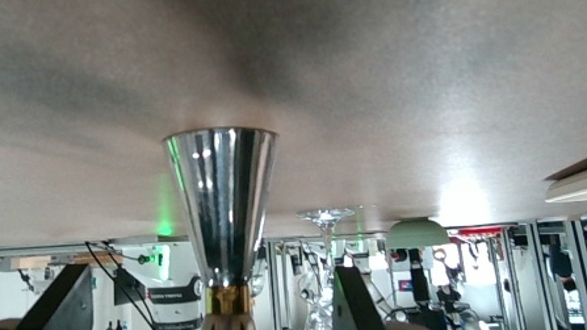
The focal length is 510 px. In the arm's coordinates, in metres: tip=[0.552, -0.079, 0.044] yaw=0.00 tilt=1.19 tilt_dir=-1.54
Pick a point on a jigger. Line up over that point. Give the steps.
Jigger: at (221, 184)
Where the gripper would land: (211, 303)
Error right in the image: about 0.006 m
Error up in the image: about 0.020 m
Image right, in the arm's axes = (cos(yaw), sin(yaw)) = (cos(0.00), sin(0.00)) = (1.000, 0.000)
Image up, in the arm's axes = (-sin(yaw), cos(yaw)) = (0.000, 1.000)
Move = error right * image right + error up * image up = 0.006 * (1.000, 0.000) + 0.020 * (0.000, 1.000) = (0.006, 0.020) m
Target = tip + move = (0.552, -0.079) + (0.006, 0.020) = (0.558, -0.059) m
Length of the move = sqrt(0.006^2 + 0.020^2) = 0.021 m
Lined up before moving (within 0.02 m)? 0.021 >= 0.02, so no
